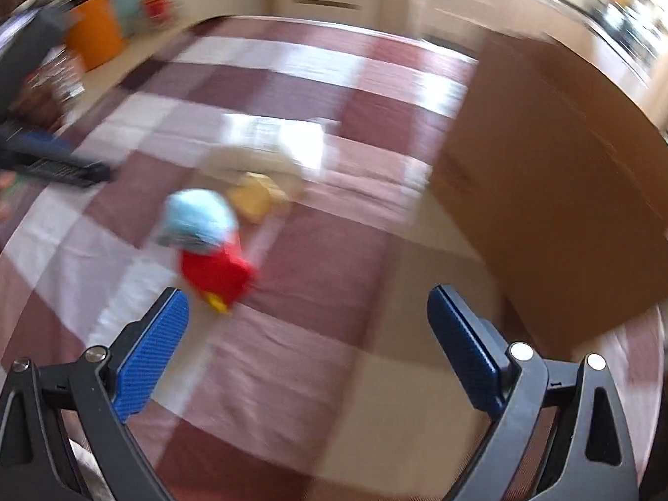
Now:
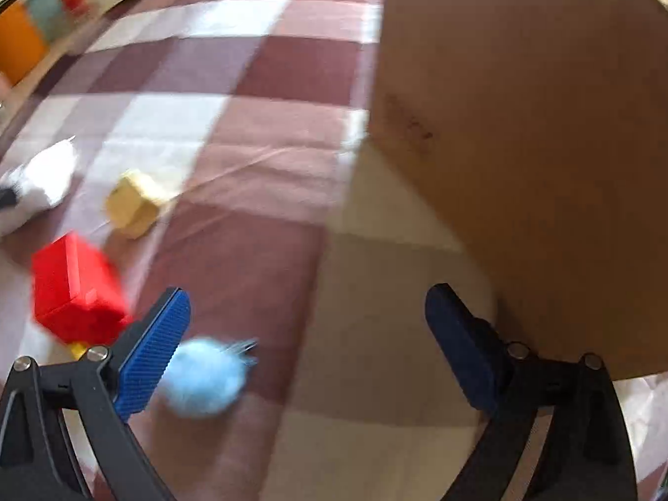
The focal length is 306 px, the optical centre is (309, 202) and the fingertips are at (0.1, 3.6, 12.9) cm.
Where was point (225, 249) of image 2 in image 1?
[329, 242]
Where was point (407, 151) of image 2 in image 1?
[453, 194]
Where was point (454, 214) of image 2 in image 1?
[480, 236]
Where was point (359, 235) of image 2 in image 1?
[421, 244]
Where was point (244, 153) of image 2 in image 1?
[337, 176]
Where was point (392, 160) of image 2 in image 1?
[440, 198]
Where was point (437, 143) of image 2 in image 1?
[475, 190]
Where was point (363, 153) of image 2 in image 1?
[425, 192]
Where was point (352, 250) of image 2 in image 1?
[416, 253]
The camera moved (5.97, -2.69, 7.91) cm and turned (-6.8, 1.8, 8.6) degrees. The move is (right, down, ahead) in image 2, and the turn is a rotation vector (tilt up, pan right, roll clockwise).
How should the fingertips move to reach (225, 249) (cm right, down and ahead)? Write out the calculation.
In image 1: (329, 242)
Lens distortion: small
With the camera's turn undone = (329, 242) rotated by (6.8, -1.8, -8.6) degrees = (322, 203)
Disparity in x = 322 - 225 = 97 px
Pixels from centre = 322 - 309 = 13 px
Depth = (focal length × move right - pixels from centre × move ahead) / disparity = (306 × 5.97 - 13 × 7.91) / 97 = (1826.82 - 102.83) / 97 = 1723.99 / 97 = 17.8 cm
Right of the camera ≈ -5.1 cm
Down from the camera ≈ 2.9 cm
Offset = (right, down, depth) - fingertips = (-5.1, 2.9, 17.8) - (0.1, 3.6, 12.9) = (-5.2, -0.7, 4.9) cm
Between the fingers? no
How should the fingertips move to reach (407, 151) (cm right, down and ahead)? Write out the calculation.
In image 1: (453, 194)
Lens distortion: too large to triangulate
Depth by eye ≈ 17.0 cm
Right of the camera ≈ 5.7 cm
Down from the camera ≈ -2.9 cm
Offset = (right, down, depth) - fingertips = (5.7, -2.9, 17.0) - (0.1, 3.6, 12.9) = (5.6, -6.5, 4.1) cm
Between the fingers? no
